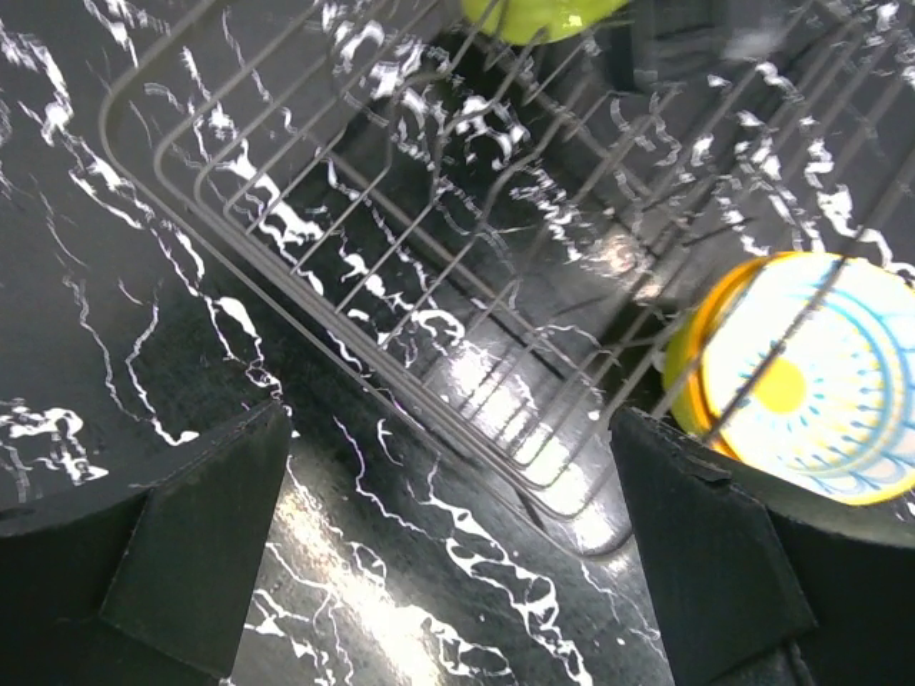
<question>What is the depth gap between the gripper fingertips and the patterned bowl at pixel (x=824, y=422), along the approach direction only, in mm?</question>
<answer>About 83 millimeters</answer>
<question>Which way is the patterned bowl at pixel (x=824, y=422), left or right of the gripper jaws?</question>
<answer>Right</answer>
